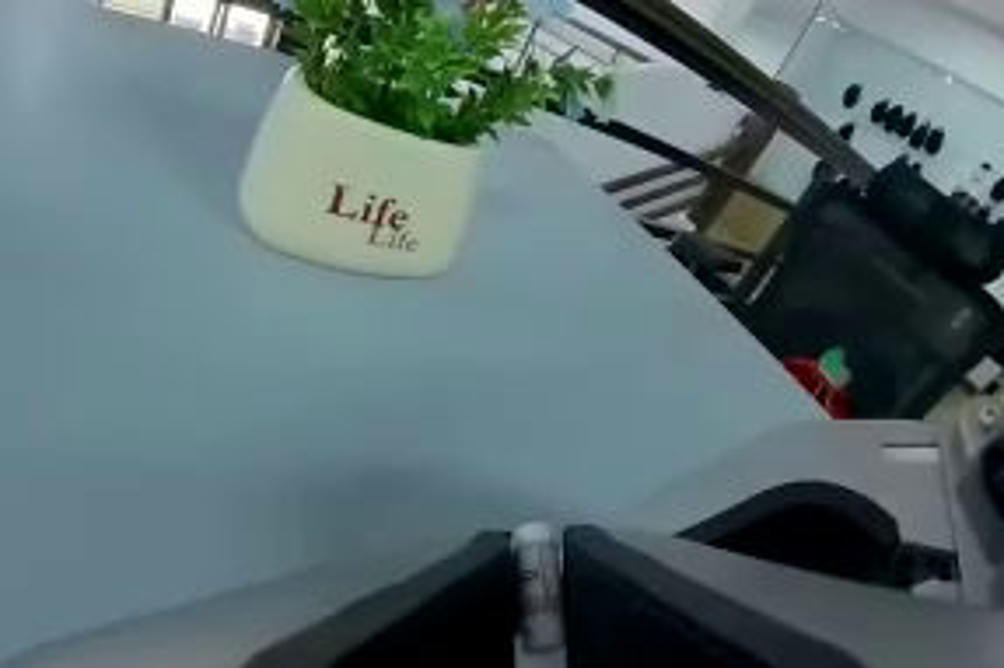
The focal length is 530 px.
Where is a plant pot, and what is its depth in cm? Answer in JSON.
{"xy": [334, 190], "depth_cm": 23.7}
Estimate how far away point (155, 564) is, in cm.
11.2
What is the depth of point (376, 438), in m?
0.186
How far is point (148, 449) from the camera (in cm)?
13.6
